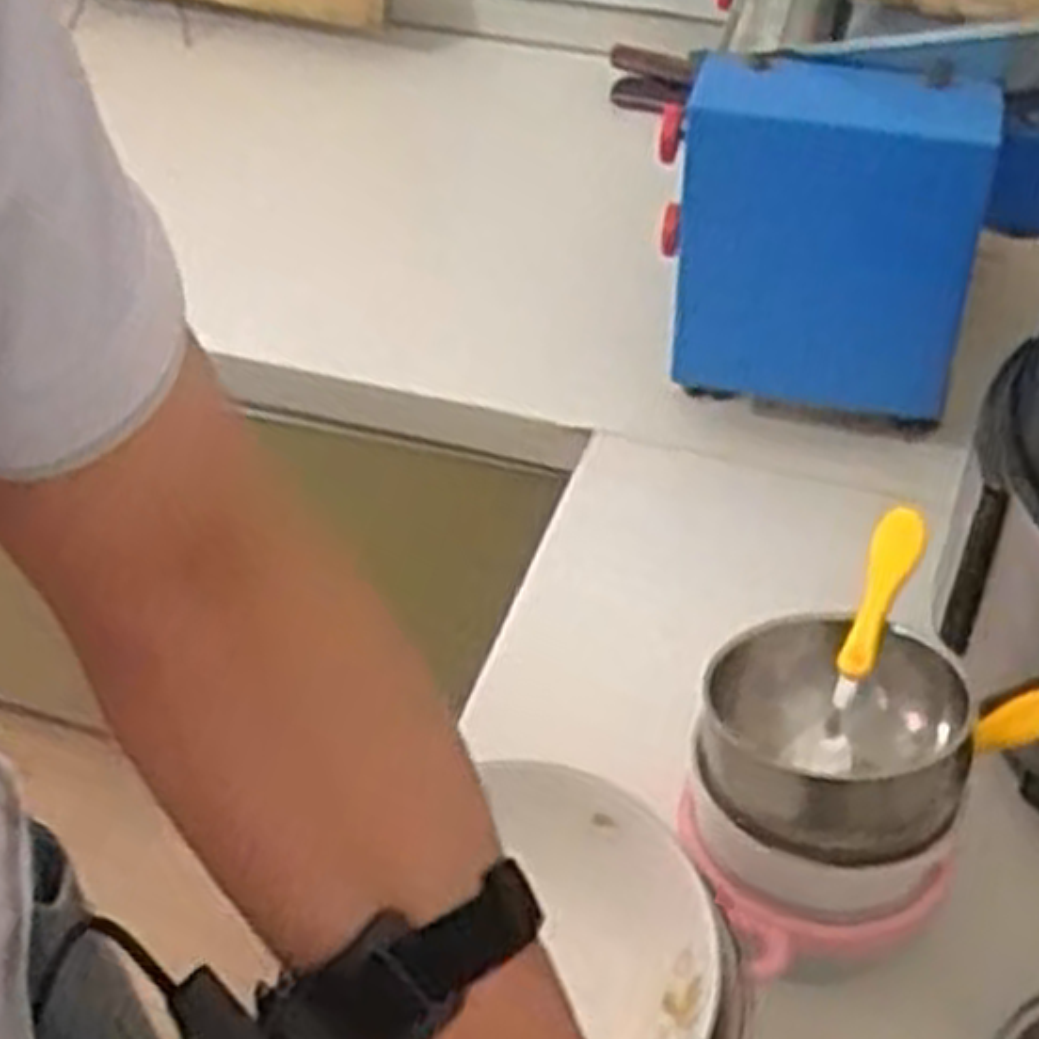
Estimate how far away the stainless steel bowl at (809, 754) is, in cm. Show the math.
Edges: (693, 739), (971, 739)
Physical size ≈ 12.4 cm
Size in pixels = 971 − 693 = 278 px
Focal length ≈ 1480 px
Distance from the camera = focal length × physical size ÷ size in pixels = 1480 × 12.4 ÷ 278 = 66.0 cm
